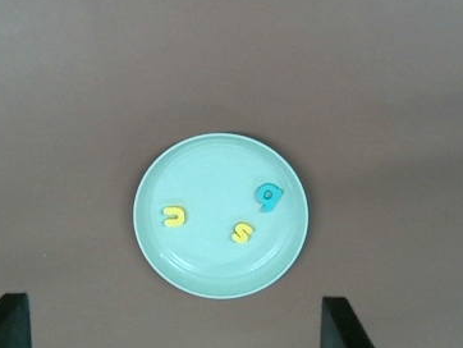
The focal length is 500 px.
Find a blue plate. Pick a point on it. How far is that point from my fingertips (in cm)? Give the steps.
Where the fingertips would meet: at (180, 307), depth ≈ 16.4 cm
Blue plate: at (219, 207), depth ≈ 58.0 cm
Ahead = object depth − fingertip depth = 58.0 − 16.4 = 41.6 cm
Right of the fingertips ≈ 1.8 cm
Down from the fingertips ≈ 3.4 cm
Total distance = √(ahead² + right² + down²) = √(41.6² + 1.8² + 3.4²) = 41.8 cm
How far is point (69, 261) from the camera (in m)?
0.603
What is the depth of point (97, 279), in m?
0.606
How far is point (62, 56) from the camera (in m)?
0.556
